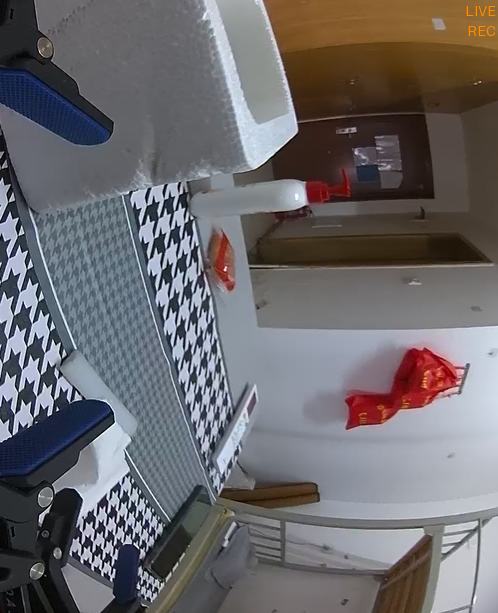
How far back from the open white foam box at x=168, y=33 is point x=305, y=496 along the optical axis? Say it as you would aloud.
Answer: seventy-seven inches
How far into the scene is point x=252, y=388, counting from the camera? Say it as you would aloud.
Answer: twenty-three inches
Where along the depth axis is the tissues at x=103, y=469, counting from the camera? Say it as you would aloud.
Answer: eight inches
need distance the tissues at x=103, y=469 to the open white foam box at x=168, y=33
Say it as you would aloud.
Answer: eleven inches
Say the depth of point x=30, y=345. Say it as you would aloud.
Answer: seven inches
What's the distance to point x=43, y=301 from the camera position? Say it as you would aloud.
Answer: seven inches
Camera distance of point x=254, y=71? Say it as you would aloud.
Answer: eight inches
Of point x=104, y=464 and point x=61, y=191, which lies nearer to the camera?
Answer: point x=61, y=191
